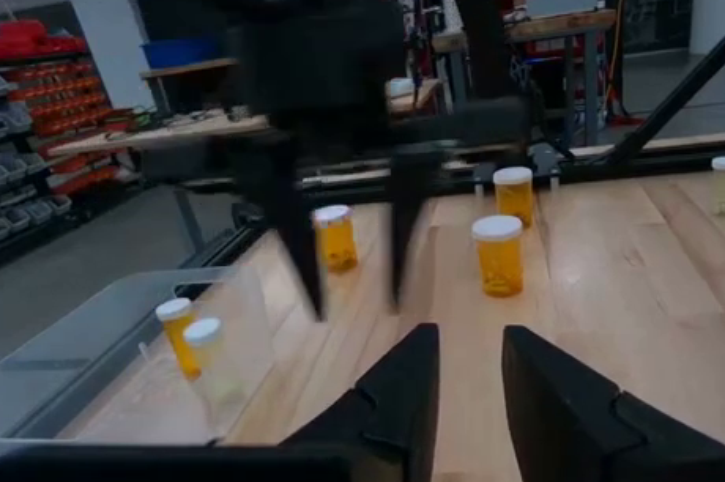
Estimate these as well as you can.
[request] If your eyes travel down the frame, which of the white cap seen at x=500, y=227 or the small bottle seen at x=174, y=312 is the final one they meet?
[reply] The small bottle.
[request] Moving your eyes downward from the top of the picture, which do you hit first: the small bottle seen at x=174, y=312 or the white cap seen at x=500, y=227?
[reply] The white cap.
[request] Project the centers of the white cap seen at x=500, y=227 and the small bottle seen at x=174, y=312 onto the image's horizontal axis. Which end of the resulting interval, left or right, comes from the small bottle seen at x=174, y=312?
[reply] Left.
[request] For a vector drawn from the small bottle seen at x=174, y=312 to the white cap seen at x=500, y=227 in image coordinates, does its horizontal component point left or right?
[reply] Right.
